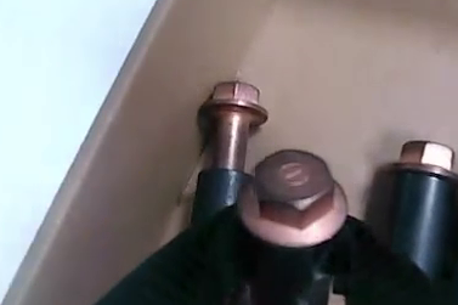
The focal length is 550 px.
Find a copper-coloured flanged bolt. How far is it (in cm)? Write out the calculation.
Pixel: (233, 111)
Endpoints: (210, 166), (247, 84)
Span in the image = √((247 - 210)² + (166 - 84)²) = 90 px
Actual span ≈ 2.7 cm
Distance = focal length · actual span / span in the image = 550 · 2.7 / 90 = 16.5 cm
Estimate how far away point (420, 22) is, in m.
0.180
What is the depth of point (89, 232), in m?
0.132
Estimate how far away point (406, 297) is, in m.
0.102
